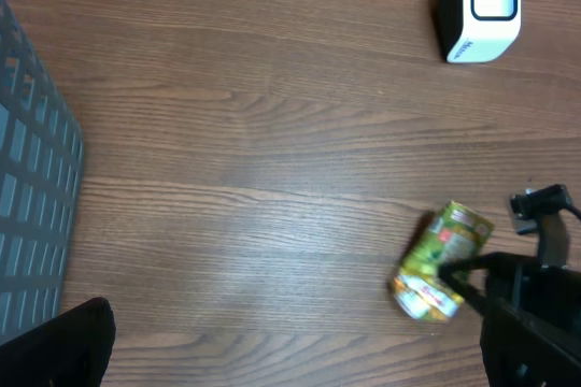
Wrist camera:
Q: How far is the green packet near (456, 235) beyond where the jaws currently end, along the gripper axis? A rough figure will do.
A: The gripper's remaining advance to be level with the green packet is 10 inches.
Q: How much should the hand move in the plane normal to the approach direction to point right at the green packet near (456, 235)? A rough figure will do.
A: The alignment correction needed for the green packet near (456, 235) in the gripper frame is 7 inches to the right and 6 inches down.
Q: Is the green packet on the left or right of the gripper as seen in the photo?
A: With respect to the fingers, the green packet is located on the right.
